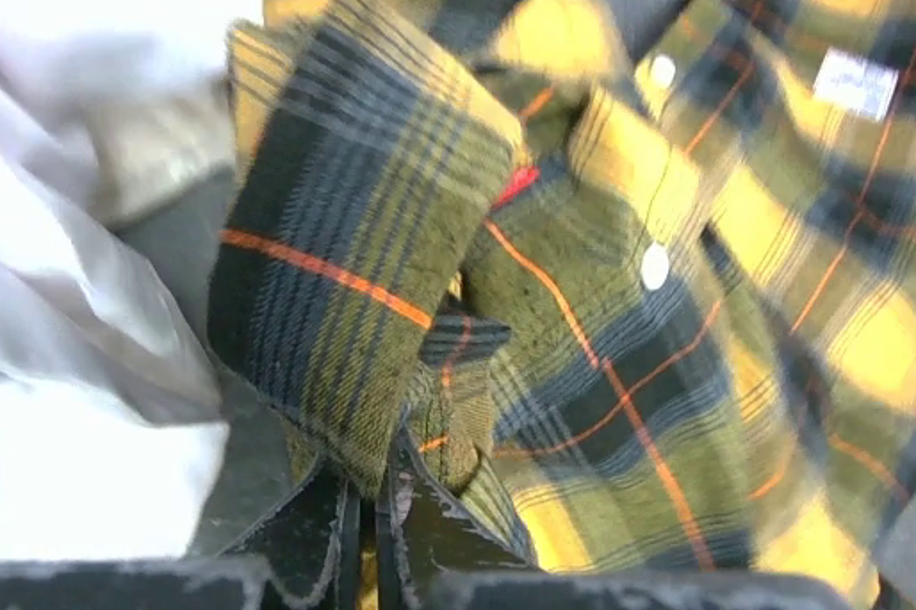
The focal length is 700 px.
Between the small label and the white garment, the object deeper in the scene is the small label.
The camera is separated from the plaid cloth at (710, 402) by 9.9in.
